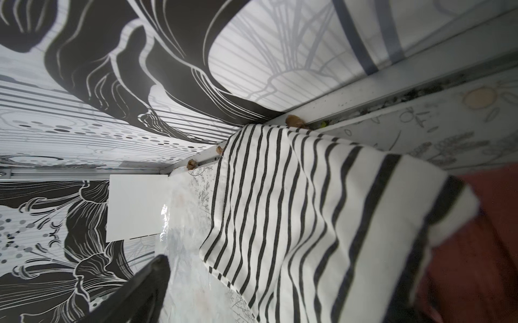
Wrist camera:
**Question:** Please report the distance between the fingertips and the red fabric at (x=470, y=279).
**Answer:** My estimate: 3.5 inches.

